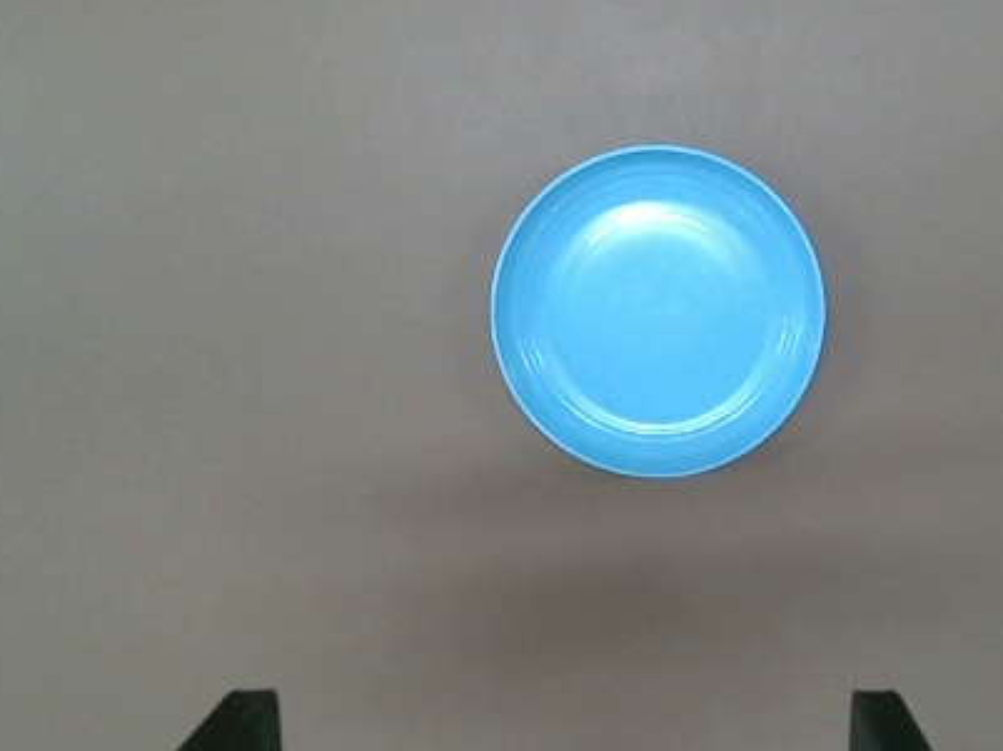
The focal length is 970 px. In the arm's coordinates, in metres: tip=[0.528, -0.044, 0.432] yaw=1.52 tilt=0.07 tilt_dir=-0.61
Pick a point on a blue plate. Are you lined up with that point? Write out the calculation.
Blue plate: at (657, 310)
Where the gripper would land: (638, 343)
Error right in the image: about 0.012 m
Error up in the image: about 0.020 m
Image right, in the arm's axes = (cos(yaw), sin(yaw)) = (cos(1.52), sin(1.52)) = (0.051, 0.999)
Image up, in the arm's axes = (-sin(yaw), cos(yaw)) = (-0.999, 0.051)
Move = error right * image right + error up * image up = 0.012 * (0.051, 0.999) + 0.020 * (-0.999, 0.051) = (-0.019, 0.013) m
Goal = tip + move = (0.528, -0.044) + (-0.019, 0.013) = (0.509, -0.031) m
Length of the move = sqrt((-0.019)^2 + 0.013^2) = 0.023 m
Lined up (within 0.02 m)? 0.023 >= 0.02, so no
